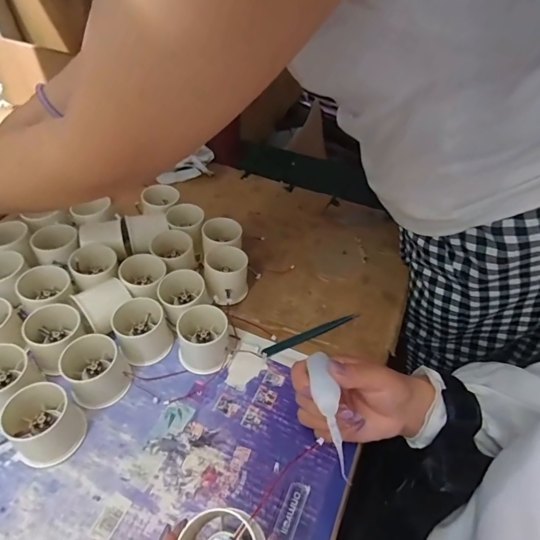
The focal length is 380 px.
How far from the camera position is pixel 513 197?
0.337 meters

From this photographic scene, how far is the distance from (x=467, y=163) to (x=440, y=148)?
29 millimetres

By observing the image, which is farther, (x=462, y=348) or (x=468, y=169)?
(x=462, y=348)

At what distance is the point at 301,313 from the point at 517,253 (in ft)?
0.754

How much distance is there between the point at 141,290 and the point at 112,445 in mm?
153

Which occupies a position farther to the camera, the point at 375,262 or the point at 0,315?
the point at 375,262

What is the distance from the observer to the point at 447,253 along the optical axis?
0.408 m

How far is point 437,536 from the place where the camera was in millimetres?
333

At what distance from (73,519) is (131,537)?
0.050 metres

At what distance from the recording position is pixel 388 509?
1.261 ft

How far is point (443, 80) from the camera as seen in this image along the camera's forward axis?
0.256 meters

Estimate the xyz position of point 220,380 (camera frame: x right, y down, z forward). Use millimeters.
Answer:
(-52, 115, 397)

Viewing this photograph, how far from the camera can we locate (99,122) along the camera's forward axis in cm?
25.4

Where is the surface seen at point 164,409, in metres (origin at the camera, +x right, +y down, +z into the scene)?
(-0.103, 0.136, 0.372)

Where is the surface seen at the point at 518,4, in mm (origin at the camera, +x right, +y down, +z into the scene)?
(136, -145, 209)

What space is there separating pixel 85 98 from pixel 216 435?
29.6 centimetres

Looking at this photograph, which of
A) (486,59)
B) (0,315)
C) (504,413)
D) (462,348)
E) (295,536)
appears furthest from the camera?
(462,348)

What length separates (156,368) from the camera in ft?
1.323

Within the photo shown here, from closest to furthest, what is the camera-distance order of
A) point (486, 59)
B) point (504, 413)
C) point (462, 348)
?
point (486, 59), point (504, 413), point (462, 348)

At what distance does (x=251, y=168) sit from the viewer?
2.290 ft

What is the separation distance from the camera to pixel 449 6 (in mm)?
205

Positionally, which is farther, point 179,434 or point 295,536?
point 179,434

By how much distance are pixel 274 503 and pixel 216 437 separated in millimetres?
75
